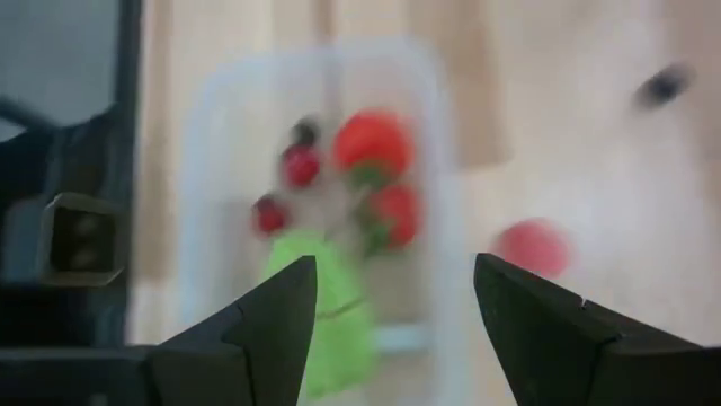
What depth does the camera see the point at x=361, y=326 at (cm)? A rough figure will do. 16
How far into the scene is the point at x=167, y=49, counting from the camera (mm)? 253
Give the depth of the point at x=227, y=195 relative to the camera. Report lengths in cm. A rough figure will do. 22
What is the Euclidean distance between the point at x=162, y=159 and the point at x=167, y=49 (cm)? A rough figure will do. 8
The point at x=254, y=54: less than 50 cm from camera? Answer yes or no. Yes
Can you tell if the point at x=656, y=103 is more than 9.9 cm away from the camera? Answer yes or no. Yes
